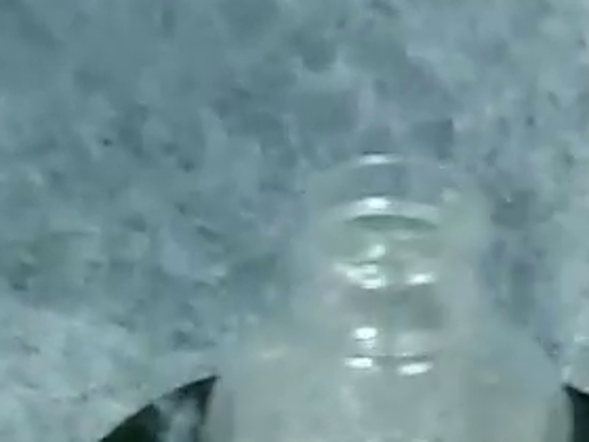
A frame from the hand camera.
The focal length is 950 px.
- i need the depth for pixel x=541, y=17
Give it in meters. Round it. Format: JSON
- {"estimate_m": 0.10}
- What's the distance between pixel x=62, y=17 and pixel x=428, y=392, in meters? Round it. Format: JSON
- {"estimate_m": 0.06}
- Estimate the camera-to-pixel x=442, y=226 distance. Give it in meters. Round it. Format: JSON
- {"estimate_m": 0.11}
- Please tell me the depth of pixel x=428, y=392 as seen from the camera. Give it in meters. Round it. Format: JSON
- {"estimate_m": 0.12}
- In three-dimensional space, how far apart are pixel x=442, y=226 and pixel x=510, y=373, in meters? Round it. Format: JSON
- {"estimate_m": 0.02}
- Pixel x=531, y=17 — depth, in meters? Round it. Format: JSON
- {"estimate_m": 0.10}
